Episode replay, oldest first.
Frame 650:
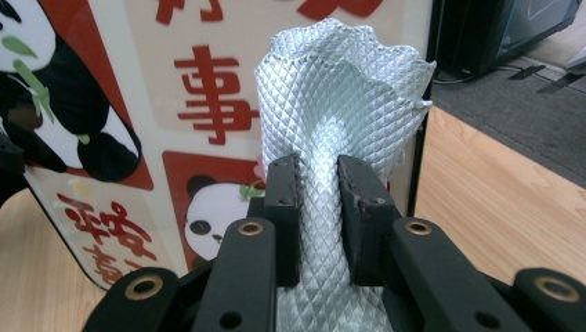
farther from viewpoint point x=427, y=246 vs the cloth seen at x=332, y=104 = cloth seen at x=332, y=104
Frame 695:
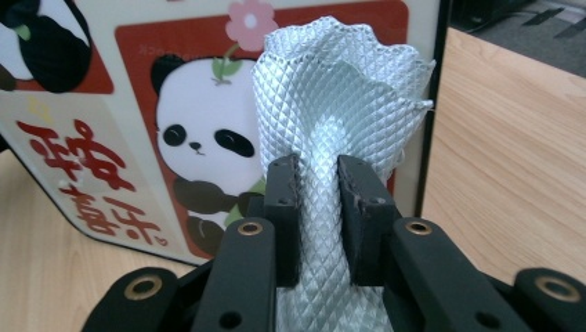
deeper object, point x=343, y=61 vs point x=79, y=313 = point x=79, y=313
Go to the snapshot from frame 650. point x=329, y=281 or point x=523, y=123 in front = point x=329, y=281
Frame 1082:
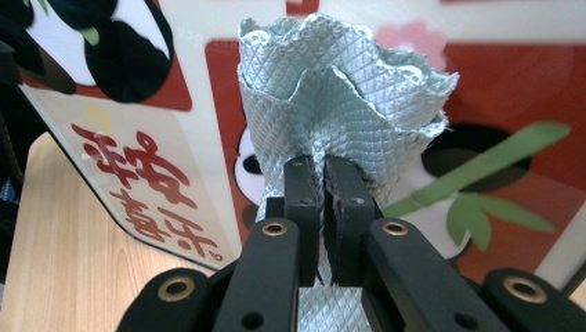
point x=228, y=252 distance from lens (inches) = 8.2
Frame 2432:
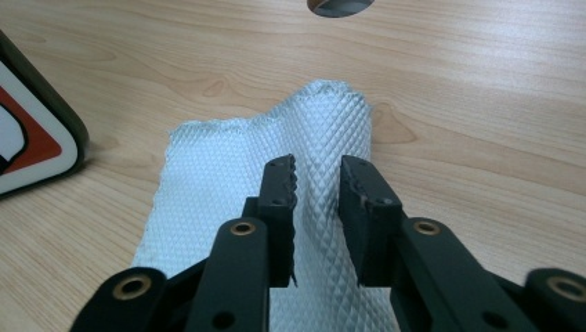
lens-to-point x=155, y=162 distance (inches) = 6.8
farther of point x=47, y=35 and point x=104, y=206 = point x=47, y=35
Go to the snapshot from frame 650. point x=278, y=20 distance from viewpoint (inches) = 4.0
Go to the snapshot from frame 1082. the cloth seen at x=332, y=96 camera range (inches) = 3.4
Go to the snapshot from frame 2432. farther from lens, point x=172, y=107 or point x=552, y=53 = point x=172, y=107
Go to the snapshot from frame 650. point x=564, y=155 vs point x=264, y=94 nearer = point x=264, y=94
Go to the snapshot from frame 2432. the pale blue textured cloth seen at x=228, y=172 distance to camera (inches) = 6.0
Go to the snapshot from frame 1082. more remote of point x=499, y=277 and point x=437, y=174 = point x=437, y=174
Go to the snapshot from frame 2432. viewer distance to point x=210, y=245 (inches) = 5.0
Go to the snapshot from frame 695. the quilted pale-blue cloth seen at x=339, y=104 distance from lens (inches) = 3.9
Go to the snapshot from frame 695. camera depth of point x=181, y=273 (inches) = 9.6
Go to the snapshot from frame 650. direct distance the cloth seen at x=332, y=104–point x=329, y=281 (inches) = 2.1
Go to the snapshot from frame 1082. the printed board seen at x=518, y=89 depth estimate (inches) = 3.0
